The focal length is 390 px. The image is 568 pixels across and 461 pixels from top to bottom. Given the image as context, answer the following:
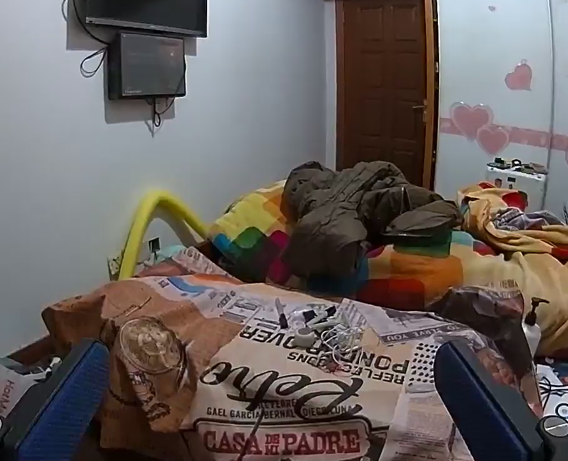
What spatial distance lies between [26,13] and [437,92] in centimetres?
228.4

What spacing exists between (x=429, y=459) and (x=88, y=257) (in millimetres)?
1447

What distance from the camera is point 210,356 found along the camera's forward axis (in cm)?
66.1

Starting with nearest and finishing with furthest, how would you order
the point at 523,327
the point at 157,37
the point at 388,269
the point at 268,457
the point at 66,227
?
the point at 268,457
the point at 523,327
the point at 388,269
the point at 66,227
the point at 157,37

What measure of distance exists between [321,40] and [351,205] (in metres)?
2.607

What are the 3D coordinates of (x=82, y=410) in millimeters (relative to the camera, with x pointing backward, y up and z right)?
(-91, -52, -57)

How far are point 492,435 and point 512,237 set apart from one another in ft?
3.436

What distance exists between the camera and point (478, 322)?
2.508ft

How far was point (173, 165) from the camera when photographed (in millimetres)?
1814

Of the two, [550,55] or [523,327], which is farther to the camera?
[550,55]

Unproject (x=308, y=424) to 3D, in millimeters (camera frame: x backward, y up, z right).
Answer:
(-543, -300, 40)

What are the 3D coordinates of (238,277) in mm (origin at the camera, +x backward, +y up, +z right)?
(-1190, -145, -141)

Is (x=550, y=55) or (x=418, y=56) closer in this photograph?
(x=550, y=55)

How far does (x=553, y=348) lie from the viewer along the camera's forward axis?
707mm

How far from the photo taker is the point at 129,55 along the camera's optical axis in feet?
4.460

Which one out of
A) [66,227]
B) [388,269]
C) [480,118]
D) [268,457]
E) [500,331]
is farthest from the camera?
[480,118]

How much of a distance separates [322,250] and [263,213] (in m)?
0.415

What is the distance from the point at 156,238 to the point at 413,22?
2.574 meters

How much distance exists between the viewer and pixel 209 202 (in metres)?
2.095

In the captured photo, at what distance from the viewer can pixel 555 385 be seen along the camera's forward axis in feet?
2.032

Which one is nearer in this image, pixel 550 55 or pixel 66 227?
pixel 66 227

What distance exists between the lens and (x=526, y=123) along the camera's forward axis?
200.1 cm

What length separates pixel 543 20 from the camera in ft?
5.716
